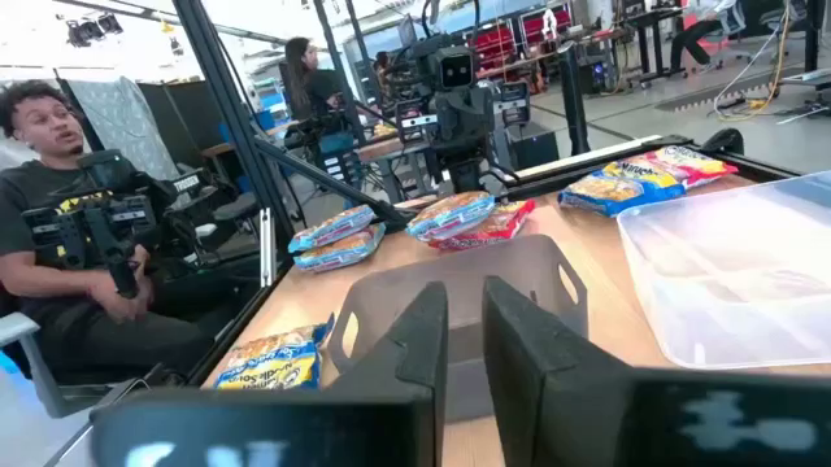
What is the true length of the blue-edged packet at column 451, row 215, not its size in pixels? Answer: I'd say 12.6 cm.
What's the distance to the blue-edged packet at column 451, row 215 from the camera position? Answer: That's 58.0 cm.
